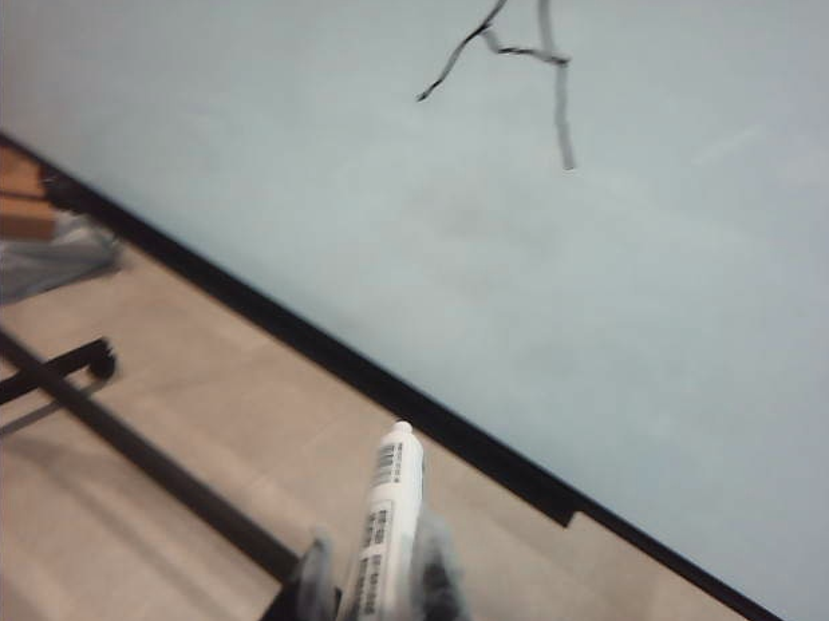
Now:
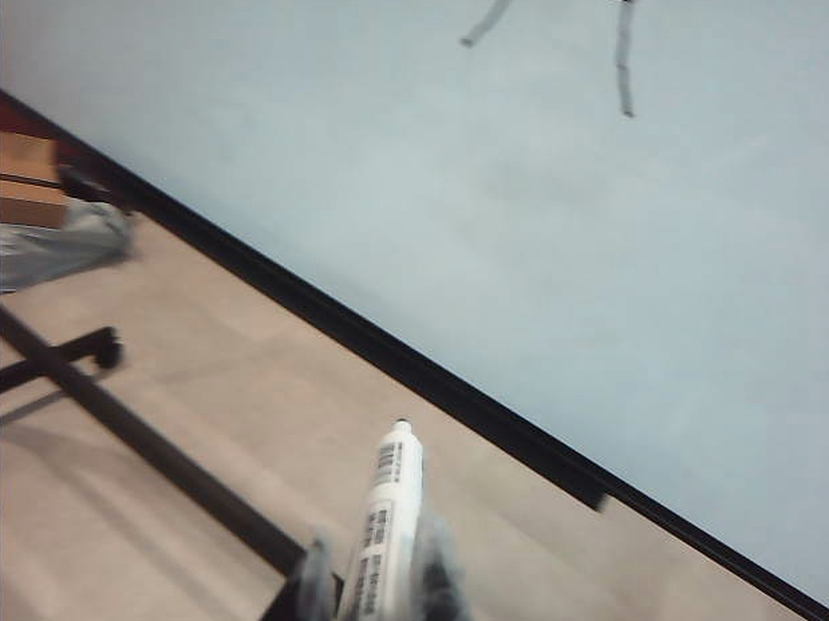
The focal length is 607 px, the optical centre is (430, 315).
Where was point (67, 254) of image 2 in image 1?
[61, 267]
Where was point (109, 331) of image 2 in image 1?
[102, 342]
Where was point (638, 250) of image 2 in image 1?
[588, 285]
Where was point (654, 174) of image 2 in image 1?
[598, 218]
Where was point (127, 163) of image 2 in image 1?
[118, 195]
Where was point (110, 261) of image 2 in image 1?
[100, 272]
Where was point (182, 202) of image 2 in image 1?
[172, 232]
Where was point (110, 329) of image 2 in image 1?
[104, 341]
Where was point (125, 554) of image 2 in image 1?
[125, 562]
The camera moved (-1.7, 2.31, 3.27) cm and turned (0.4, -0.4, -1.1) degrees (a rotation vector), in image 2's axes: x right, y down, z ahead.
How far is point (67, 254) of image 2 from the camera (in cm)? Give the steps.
In image 1: (61, 267)
Lens distortion: small
With the camera's turn undone = (61, 267) rotated by (-0.4, 0.4, 1.1) degrees = (68, 264)
Disparity in y = 264 - 254 = 10 px
Pixels from centre = 264 - 315 = -51 px
Depth = (focal length * move down - pixels from centre * move ahead) / disparity = (607 * 2.31 - (-51) * 3.27) / 10 = (1402.17 - (-166.77)) / 10 = 1568.94 / 10 = 156.9 cm
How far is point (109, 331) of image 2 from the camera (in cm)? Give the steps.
In image 1: (102, 342)
Lens distortion: small
With the camera's turn undone = (102, 342) rotated by (-0.4, 0.4, 1.1) degrees = (107, 340)
Disparity in y = 340 - 331 = 9 px, too small to triangulate
Depth: about 126.8 cm
